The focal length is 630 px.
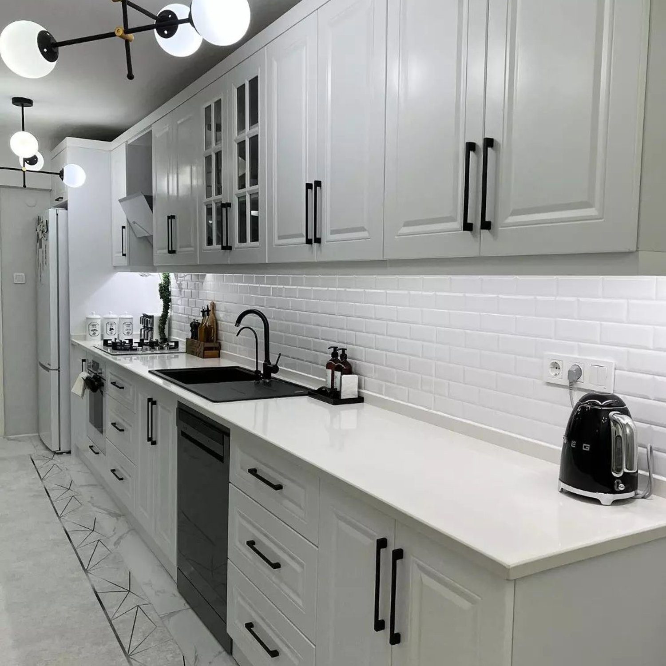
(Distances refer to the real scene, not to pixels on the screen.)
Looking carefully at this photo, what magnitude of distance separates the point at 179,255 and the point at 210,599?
1966mm

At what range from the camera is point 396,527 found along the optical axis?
4.84 ft

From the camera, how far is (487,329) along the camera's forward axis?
2086mm

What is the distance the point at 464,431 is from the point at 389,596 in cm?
79

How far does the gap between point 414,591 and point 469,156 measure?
1081mm

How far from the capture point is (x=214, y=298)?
13.8 feet

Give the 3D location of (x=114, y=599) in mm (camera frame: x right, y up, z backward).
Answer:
(-1004, -1227, -2885)

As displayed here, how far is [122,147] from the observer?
4766 millimetres

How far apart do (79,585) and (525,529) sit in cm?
248

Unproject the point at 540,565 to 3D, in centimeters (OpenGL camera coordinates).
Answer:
(40, -44, -120)

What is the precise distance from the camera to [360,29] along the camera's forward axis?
206 centimetres

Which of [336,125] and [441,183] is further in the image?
[336,125]

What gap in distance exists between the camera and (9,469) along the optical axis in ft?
15.7

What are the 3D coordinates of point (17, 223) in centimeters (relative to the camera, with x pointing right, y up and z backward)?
(-284, 99, -564)

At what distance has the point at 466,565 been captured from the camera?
1.27 meters

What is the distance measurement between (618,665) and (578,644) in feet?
0.53

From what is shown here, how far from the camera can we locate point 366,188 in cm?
206

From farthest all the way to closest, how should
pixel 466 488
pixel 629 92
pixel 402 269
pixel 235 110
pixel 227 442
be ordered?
pixel 235 110 > pixel 227 442 > pixel 402 269 > pixel 466 488 > pixel 629 92

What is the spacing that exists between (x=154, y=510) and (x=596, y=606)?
2389 mm

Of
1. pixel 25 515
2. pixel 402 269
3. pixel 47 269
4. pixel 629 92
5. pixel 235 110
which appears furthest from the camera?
pixel 47 269

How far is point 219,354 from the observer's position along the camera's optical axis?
4.04 metres

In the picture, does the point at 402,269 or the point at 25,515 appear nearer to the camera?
the point at 402,269

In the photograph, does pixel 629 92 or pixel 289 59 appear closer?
pixel 629 92
